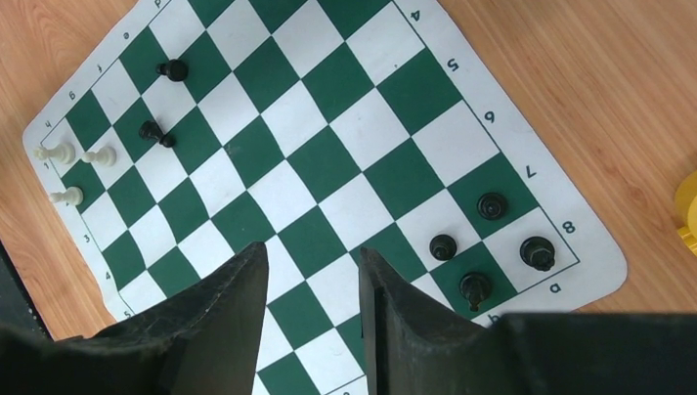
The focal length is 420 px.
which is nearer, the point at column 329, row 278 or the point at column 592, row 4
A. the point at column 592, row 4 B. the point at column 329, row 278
A. the point at column 592, row 4
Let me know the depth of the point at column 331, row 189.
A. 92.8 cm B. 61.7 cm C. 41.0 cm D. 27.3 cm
D. 27.3 cm
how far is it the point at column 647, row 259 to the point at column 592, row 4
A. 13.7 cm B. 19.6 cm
A. 13.7 cm
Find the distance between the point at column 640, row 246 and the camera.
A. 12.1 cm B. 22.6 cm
B. 22.6 cm
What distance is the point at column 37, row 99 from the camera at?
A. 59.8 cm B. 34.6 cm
B. 34.6 cm
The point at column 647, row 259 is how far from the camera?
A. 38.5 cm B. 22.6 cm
B. 22.6 cm
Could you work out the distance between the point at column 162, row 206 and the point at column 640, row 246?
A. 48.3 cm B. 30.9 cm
B. 30.9 cm
